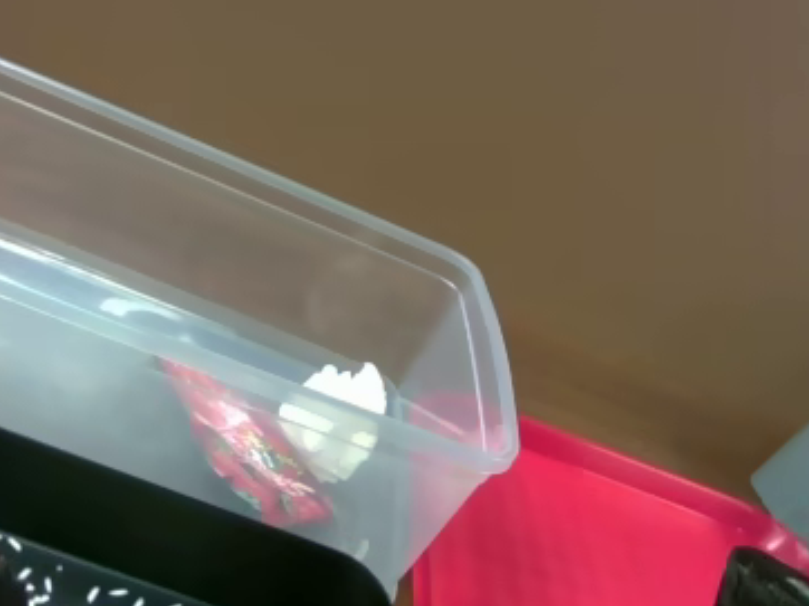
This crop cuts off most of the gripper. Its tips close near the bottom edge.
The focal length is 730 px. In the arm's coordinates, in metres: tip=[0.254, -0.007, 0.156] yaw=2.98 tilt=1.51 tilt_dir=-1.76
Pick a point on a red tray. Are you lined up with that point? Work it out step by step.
Red tray: at (570, 569)
Where the gripper would land if it went straight down: below the picture
Error right in the picture ≈ 0.191 m
Error up in the picture ≈ 0.208 m
Picture right, in the arm's axes = (cos(yaw), sin(yaw)) = (cos(2.98), sin(2.98)) = (-0.987, 0.161)
Picture up, in the arm's axes = (-sin(yaw), cos(yaw)) = (-0.161, -0.987)
Move = error right × picture right + error up × picture up = 0.191 × (-0.987, 0.161) + 0.208 × (-0.161, -0.987) = (-0.222, -0.175) m
New position = tip + move = (0.254, -0.007) + (-0.222, -0.175) = (0.032, -0.182) m
Length of the move = √((-0.222)² + (-0.175)²) = 0.283 m
Lined up (within 0.02 m)? 0.283 ≥ 0.02, so no
